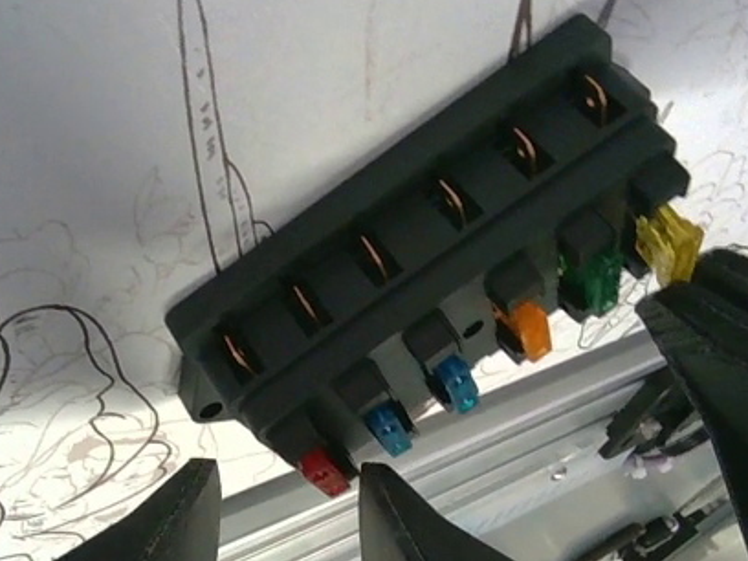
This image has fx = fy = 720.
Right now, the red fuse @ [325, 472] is 2.0 centimeters from the gripper tips.
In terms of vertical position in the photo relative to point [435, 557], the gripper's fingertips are further up.
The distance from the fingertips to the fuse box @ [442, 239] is 5.9 centimeters.
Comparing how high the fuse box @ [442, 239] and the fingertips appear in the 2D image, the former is higher.
